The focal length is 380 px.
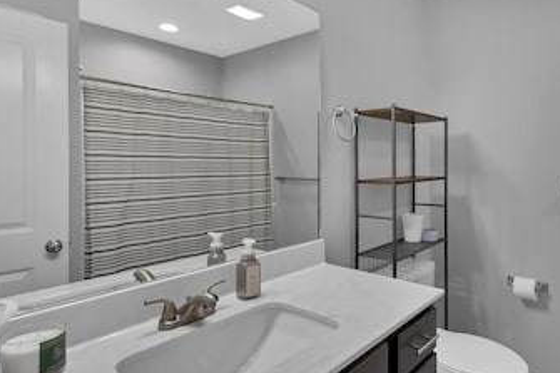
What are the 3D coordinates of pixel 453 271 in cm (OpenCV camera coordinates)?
(110, 53, 222)

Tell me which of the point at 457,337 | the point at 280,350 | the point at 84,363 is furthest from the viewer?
the point at 457,337

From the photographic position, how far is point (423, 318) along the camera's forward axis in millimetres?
1109

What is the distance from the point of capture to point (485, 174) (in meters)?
2.05

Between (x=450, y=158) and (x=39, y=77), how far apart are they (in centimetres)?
202

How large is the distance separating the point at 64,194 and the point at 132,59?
0.39 metres

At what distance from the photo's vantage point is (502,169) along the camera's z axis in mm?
1976

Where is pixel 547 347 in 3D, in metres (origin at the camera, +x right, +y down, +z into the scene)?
(1.46, 0.87, 1.84)

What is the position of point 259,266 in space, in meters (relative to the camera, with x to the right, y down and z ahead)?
(-0.04, 0.26, 1.28)

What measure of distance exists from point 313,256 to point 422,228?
82 centimetres

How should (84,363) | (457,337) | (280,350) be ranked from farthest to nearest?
1. (457,337)
2. (280,350)
3. (84,363)

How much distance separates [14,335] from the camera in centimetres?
95

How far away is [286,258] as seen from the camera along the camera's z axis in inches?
58.3

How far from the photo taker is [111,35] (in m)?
1.09

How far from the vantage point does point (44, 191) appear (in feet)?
3.34

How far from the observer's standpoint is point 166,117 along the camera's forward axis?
3.89 ft

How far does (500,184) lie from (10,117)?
2115mm

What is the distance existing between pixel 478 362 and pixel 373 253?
2.13 ft

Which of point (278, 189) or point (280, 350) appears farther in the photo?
point (278, 189)

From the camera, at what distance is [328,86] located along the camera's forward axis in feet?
5.40

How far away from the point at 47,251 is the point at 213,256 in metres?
0.42

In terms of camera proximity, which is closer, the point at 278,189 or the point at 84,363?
the point at 84,363

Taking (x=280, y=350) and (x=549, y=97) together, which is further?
(x=549, y=97)
